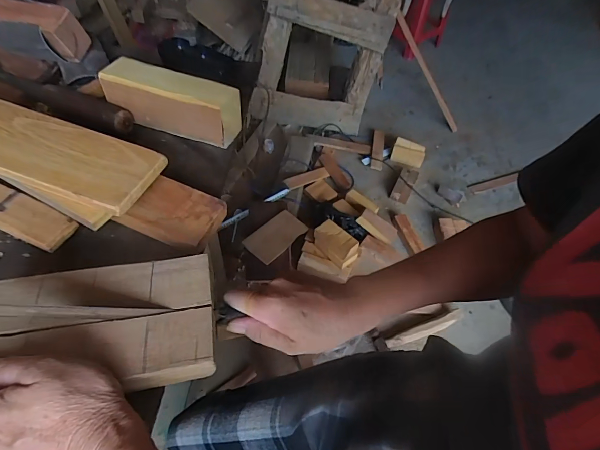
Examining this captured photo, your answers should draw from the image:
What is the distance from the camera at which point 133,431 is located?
8.78 inches

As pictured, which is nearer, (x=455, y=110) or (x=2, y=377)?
(x=2, y=377)

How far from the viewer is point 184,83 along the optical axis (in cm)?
44.1

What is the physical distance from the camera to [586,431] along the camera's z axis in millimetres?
151

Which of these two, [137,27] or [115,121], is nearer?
[115,121]

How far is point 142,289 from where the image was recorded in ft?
0.995

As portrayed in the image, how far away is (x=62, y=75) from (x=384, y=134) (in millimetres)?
1381

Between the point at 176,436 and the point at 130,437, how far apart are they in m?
0.297

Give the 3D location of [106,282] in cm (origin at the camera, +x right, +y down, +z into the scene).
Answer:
(-16.4, 4.8, 30.5)

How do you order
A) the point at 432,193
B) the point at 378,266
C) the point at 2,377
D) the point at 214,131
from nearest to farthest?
the point at 2,377 < the point at 214,131 < the point at 378,266 < the point at 432,193

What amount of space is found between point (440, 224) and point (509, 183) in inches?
18.56

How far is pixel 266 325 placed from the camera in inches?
12.39

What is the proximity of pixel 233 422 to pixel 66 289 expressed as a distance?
268 millimetres

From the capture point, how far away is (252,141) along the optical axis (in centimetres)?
163.2

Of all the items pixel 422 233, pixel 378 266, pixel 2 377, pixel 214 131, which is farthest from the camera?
pixel 422 233

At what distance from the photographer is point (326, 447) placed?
381 mm

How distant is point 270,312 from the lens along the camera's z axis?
30.8cm

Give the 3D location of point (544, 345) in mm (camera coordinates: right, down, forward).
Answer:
(134, 66, 196)

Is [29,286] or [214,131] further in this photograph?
[214,131]

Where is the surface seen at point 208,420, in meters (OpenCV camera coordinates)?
(-0.118, 0.252, 0.463)

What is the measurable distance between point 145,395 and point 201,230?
0.151 meters

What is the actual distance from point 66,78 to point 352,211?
100.3cm

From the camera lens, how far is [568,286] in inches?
7.94
